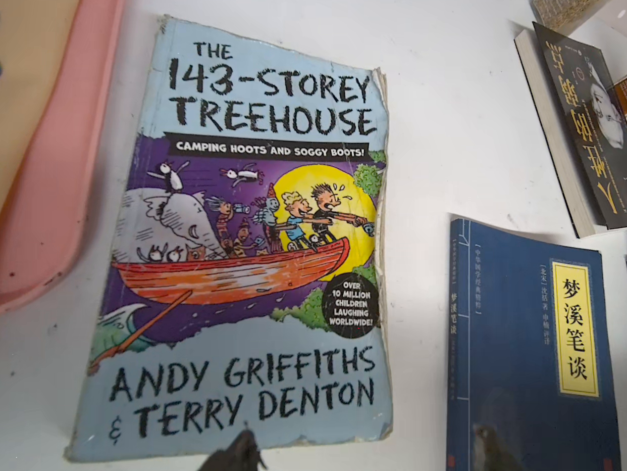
**Question:** Where would you grab the dark blue book at pixel x=530, y=361, its left or right side, to pull it out toward the nearest side edge of the image?
**Answer:** right

**Question:** If a tape measure were stretched from the dark blue book at pixel x=530, y=361 to the worn light-blue Treehouse book at pixel x=256, y=241, which way would it unroll in the image, right or left?
**Answer:** left

**Question:** After applying np.flipud to the image, which would appear higher, the dark blue book at pixel x=530, y=361 or the worn light-blue Treehouse book at pixel x=256, y=241?
**Answer:** the dark blue book

